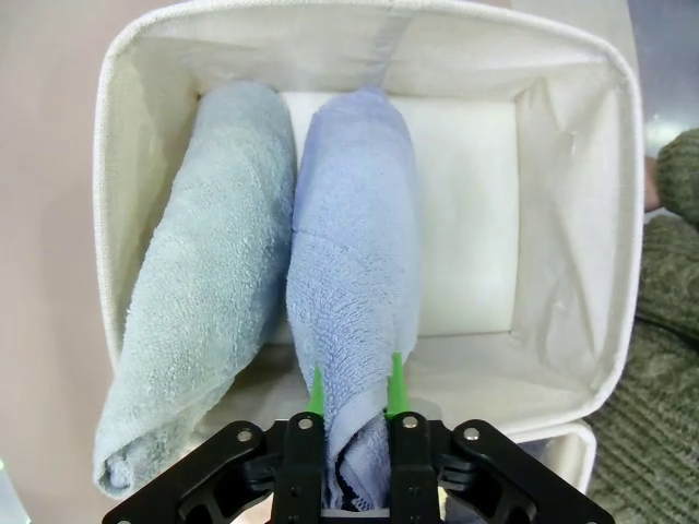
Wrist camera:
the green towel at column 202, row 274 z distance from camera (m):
0.16
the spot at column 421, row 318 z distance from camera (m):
0.32
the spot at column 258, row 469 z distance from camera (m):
0.10
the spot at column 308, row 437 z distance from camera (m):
0.10
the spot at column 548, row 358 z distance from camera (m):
0.26
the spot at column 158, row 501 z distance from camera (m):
0.07
